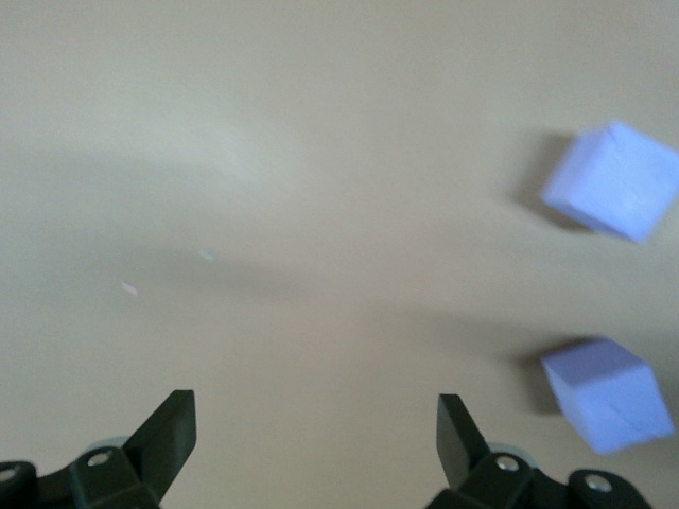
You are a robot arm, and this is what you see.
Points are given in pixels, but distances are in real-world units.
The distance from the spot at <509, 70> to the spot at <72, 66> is 39.6 cm.
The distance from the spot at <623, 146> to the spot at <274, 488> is 43.6 cm.
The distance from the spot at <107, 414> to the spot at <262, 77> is 37.9 cm.
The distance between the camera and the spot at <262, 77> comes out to 36.4 cm.
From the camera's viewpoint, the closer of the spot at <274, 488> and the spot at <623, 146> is the spot at <623, 146>.
